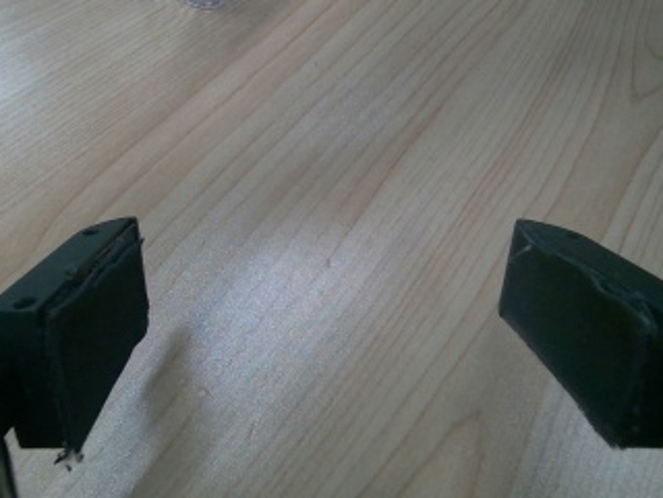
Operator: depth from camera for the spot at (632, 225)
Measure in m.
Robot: Estimated at 0.150 m.
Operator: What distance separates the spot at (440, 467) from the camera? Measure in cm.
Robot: The camera is 11.0 cm from the spot at (440, 467).
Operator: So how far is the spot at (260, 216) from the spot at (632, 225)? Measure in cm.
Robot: That's roughly 11.8 cm.
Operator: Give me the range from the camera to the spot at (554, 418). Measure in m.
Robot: It's roughly 0.118 m from the lens.
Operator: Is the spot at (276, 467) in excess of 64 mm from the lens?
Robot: Yes
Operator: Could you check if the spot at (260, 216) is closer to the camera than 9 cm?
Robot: No
